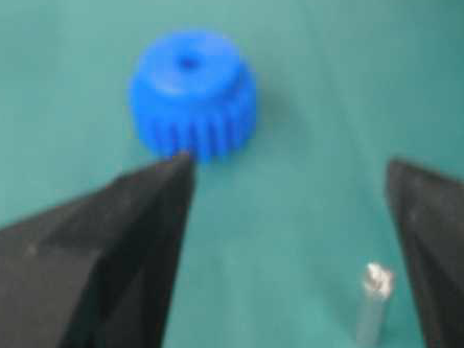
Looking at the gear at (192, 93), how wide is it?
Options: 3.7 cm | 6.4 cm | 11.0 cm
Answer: 6.4 cm
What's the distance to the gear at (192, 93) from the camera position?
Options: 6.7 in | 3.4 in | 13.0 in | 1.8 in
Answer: 13.0 in
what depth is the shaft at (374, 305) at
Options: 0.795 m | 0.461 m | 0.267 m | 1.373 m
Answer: 0.267 m
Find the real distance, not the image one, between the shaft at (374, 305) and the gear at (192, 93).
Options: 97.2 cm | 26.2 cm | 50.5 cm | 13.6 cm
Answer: 13.6 cm
